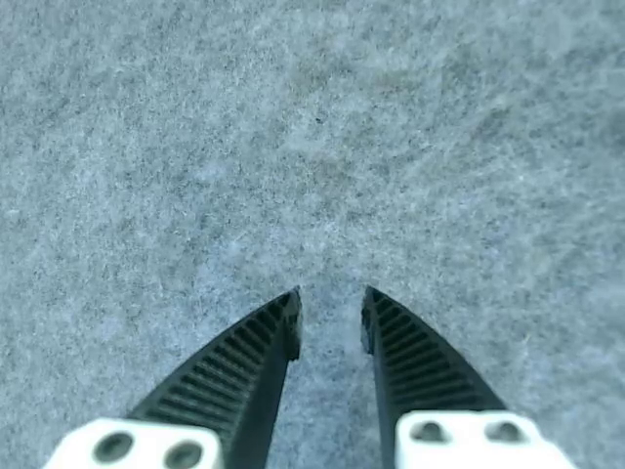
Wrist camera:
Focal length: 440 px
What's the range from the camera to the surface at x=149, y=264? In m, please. ~0.152 metres
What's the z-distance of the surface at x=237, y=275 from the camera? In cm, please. ~13.9 centimetres
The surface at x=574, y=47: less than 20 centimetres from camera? yes
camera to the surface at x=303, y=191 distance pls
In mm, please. ~130 millimetres
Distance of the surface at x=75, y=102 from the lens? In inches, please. ~6.3 inches
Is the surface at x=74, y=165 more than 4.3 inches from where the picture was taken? yes
